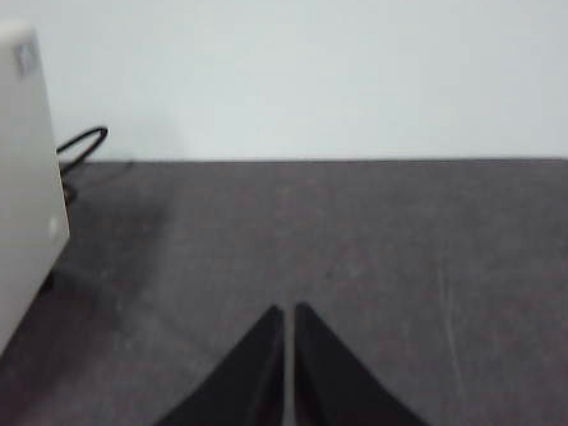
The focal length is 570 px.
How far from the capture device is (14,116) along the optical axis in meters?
0.366

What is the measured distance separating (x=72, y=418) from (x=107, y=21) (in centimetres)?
47.5

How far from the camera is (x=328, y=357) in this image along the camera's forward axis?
0.319ft

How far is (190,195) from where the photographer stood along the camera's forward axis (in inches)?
25.21

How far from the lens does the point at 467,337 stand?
0.417 m

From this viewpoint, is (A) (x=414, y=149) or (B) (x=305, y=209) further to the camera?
(A) (x=414, y=149)

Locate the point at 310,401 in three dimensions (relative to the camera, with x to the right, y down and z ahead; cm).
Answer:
(0.5, 3.2, 9.9)

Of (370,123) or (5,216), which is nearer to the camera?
(5,216)

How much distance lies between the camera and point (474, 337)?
16.43 inches

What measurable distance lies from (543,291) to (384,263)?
129 millimetres

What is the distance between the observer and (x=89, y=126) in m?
0.716

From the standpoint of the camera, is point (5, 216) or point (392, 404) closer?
point (392, 404)

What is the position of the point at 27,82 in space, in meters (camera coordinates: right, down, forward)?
(-0.174, -0.089, 0.388)

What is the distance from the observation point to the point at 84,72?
686 mm

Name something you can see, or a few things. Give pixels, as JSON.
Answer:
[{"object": "black cable", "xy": [97, 132]}]

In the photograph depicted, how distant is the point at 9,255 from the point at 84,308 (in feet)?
0.311

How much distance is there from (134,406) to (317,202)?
32.7cm

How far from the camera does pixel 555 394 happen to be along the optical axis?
0.366 metres
